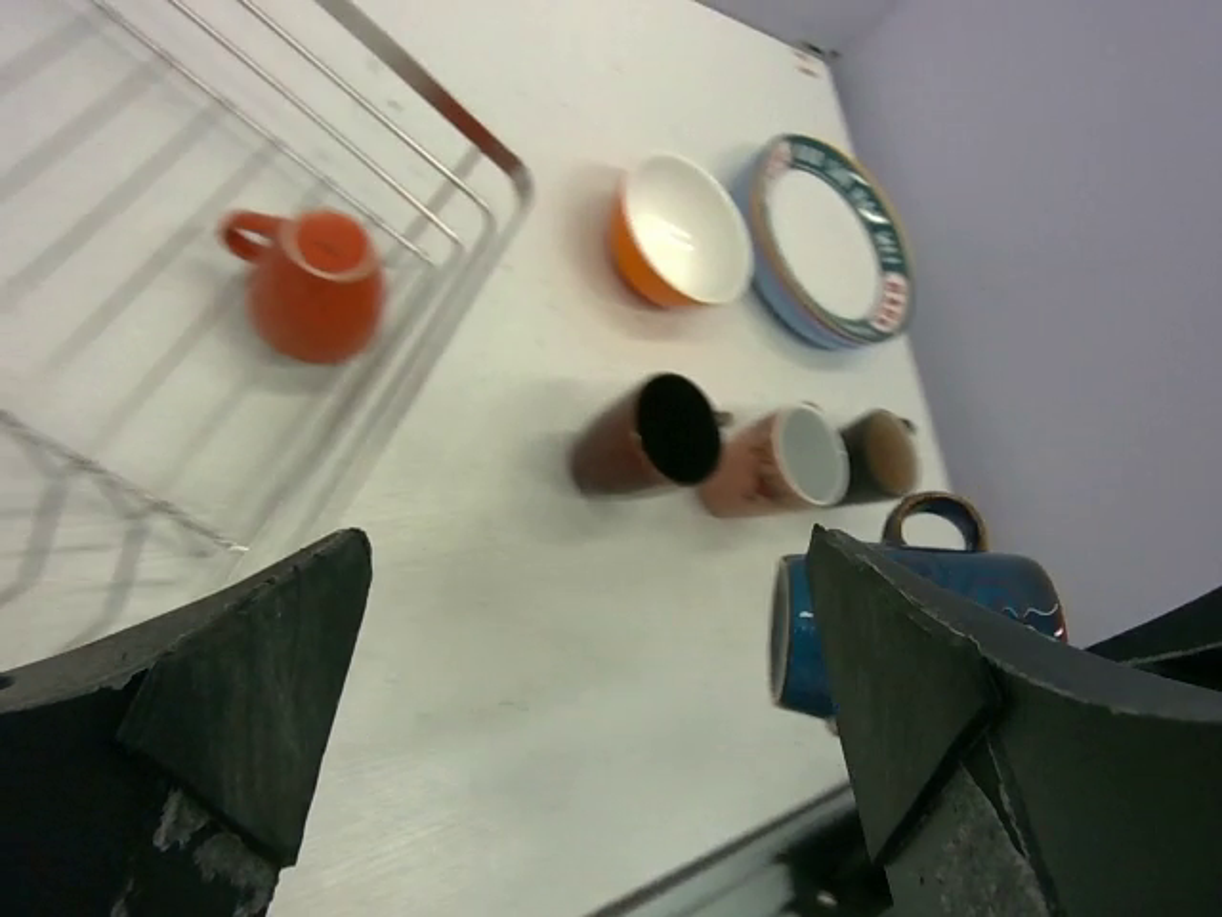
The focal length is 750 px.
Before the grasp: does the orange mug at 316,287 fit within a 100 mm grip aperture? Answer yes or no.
Yes.

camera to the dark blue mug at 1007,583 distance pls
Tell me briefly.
I'd estimate 221 mm.

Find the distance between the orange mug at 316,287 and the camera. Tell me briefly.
Its depth is about 320 mm.

